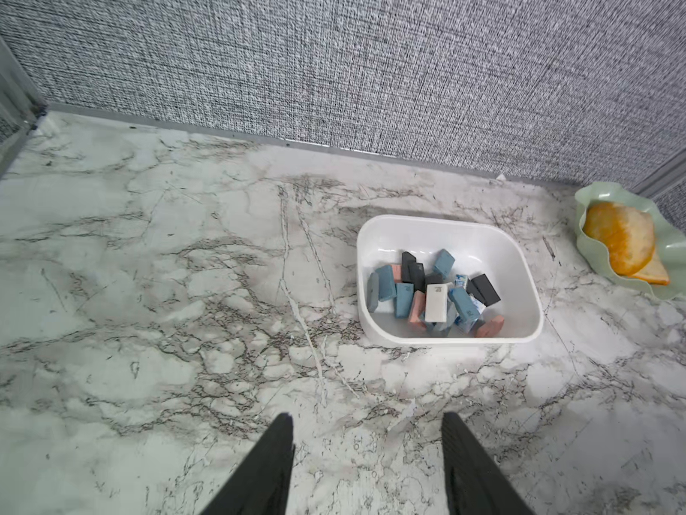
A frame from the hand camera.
depth excess of pixel (183, 154) over pixel (375, 411) (inches): 4.9
pixel (138, 91) → pixel (109, 325) length (inches): 13.3
which farther pixel (99, 489) vs pixel (395, 74): pixel (395, 74)
measured distance pixel (183, 154) to pixel (85, 192) (inches): 4.9
